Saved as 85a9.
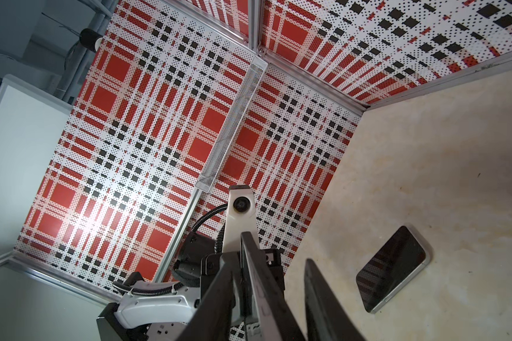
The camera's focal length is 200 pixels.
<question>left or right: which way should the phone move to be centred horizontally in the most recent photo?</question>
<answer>left</answer>
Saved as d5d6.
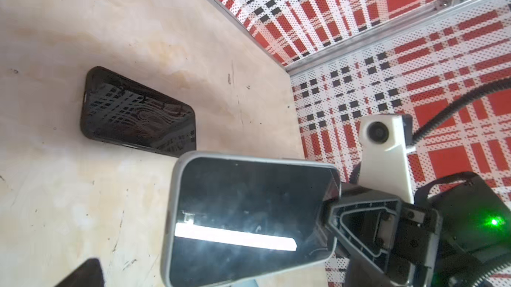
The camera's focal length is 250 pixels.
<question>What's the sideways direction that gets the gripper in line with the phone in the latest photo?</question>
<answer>left</answer>
